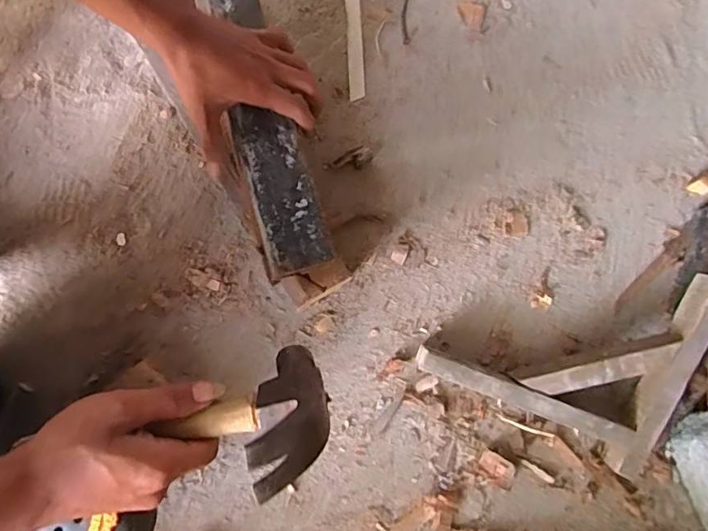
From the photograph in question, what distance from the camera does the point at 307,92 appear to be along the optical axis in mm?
452

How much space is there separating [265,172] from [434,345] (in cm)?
24.5

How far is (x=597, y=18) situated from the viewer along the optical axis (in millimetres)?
600

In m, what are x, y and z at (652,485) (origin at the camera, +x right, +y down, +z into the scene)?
(0.283, 0.208, 0.549)

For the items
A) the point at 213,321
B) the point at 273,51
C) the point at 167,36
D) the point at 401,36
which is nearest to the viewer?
the point at 167,36

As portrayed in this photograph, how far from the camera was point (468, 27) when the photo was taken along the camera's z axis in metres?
0.58

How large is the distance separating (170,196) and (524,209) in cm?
37.7

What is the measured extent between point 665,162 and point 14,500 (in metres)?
0.67

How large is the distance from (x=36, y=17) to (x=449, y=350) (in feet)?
1.91

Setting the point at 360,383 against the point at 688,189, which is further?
the point at 688,189

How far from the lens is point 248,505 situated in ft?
1.62

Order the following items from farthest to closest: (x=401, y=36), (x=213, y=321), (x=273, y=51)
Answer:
(x=401, y=36)
(x=213, y=321)
(x=273, y=51)

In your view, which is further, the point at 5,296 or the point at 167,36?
the point at 5,296

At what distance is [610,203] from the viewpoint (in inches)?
22.85

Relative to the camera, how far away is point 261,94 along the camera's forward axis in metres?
0.42

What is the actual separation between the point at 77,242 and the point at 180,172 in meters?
0.13

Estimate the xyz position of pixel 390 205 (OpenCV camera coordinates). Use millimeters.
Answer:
(36, -65, 539)

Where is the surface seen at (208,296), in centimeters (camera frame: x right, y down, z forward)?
(-14.9, 3.1, 50.5)

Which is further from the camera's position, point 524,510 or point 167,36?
point 524,510

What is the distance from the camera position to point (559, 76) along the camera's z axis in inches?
23.08

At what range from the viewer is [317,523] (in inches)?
19.73

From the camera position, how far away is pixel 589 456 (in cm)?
54.4

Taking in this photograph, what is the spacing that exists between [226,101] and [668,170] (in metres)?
0.49
